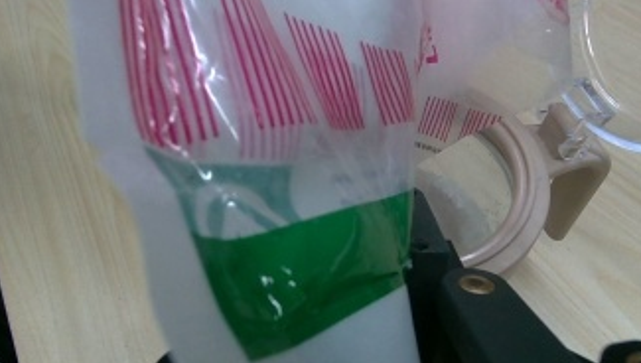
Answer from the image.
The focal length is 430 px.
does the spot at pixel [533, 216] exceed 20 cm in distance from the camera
nope
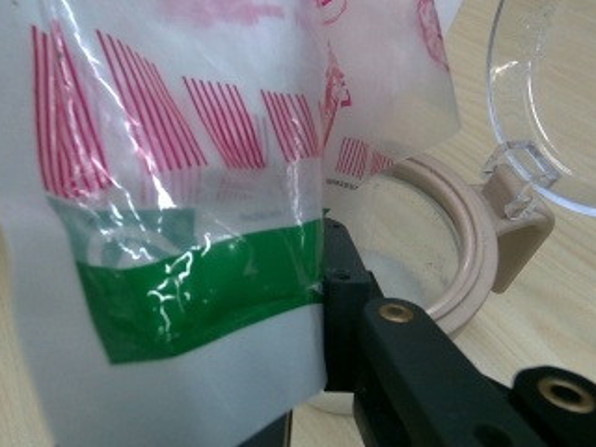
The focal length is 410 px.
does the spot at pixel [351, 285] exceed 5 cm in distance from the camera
yep
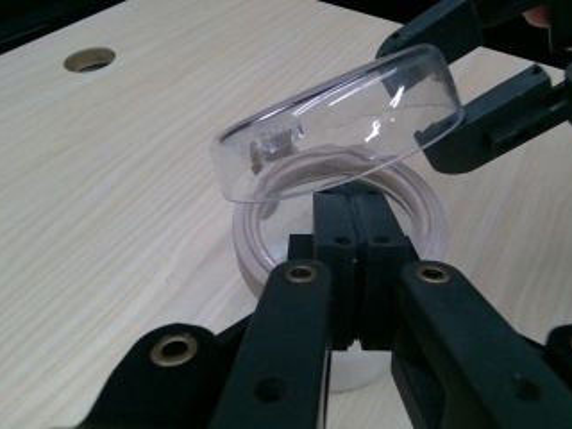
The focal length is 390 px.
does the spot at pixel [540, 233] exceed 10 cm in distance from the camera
yep
